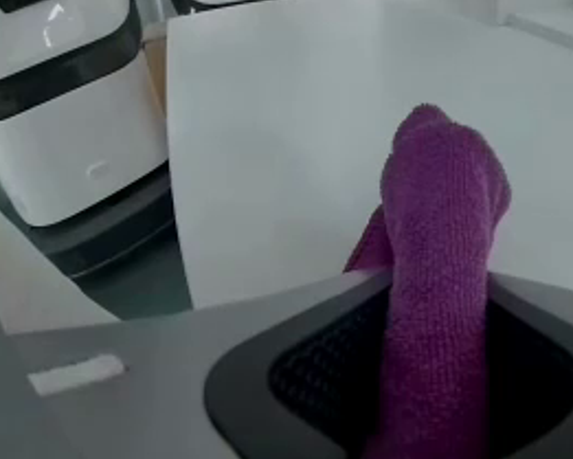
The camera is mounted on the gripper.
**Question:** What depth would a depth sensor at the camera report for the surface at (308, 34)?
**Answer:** 33.9 centimeters.

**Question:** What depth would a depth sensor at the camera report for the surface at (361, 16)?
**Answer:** 36.5 centimeters.

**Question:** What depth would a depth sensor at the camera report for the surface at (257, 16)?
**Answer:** 41.3 centimeters.

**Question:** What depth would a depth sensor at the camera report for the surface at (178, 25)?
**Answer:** 43.4 centimeters.

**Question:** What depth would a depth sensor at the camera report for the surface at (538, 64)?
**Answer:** 21.5 centimeters.

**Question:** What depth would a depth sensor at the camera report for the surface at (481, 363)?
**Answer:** 7.6 centimeters.

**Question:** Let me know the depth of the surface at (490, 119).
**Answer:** 18.3 centimeters.

